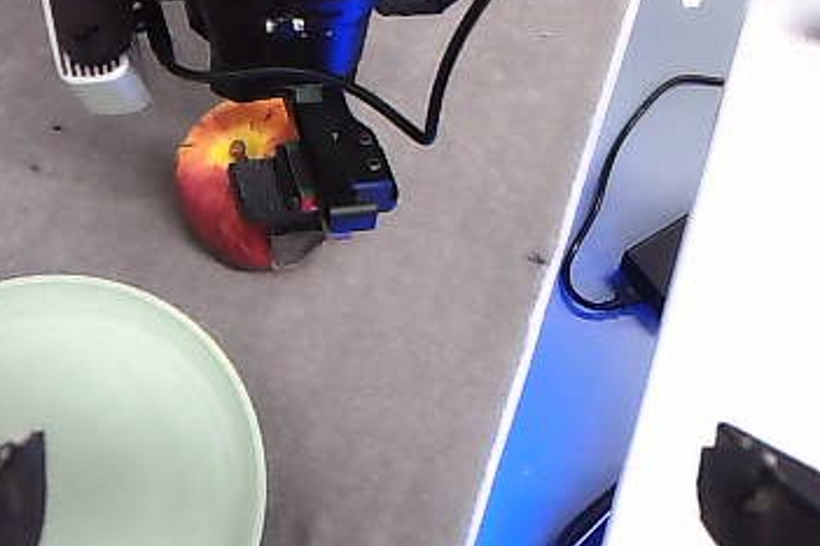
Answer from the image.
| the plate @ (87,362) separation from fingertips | 36.6 centimetres |
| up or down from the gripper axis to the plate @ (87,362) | down |
